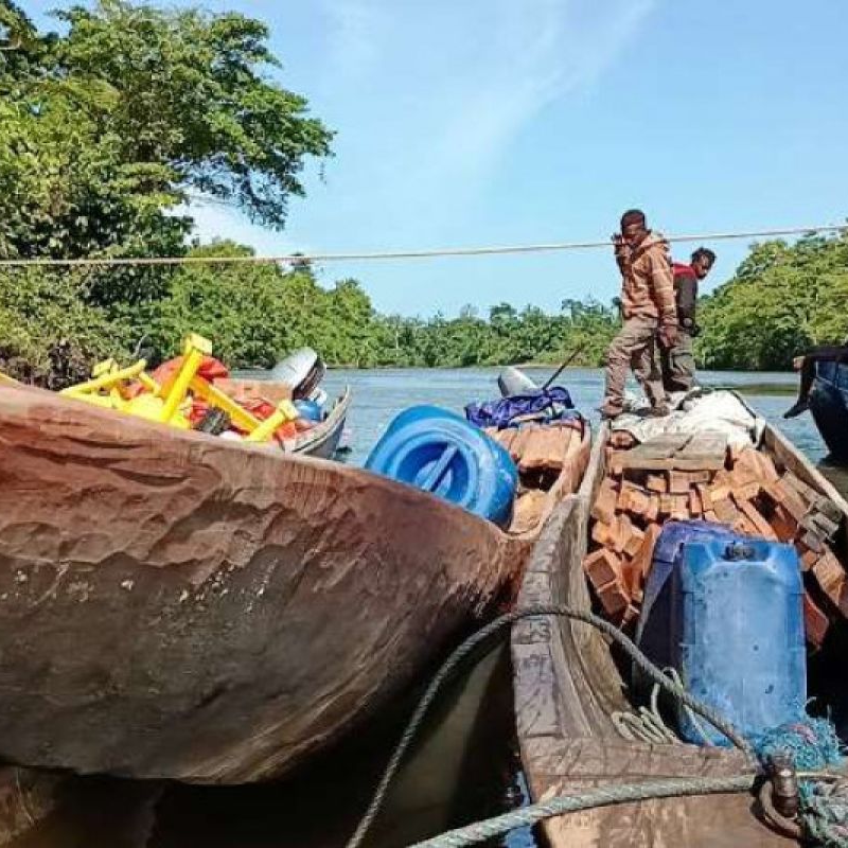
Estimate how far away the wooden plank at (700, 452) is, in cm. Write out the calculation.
Edges: (678, 452), (728, 452)
Physical size ≈ 26.7 cm
Size in the image = 728 - 678 = 50 px
Focal length ≈ 1060 px
Distance = focal length * physical size / size in the image = 1060 * 26.7 / 50 = 566.0 cm
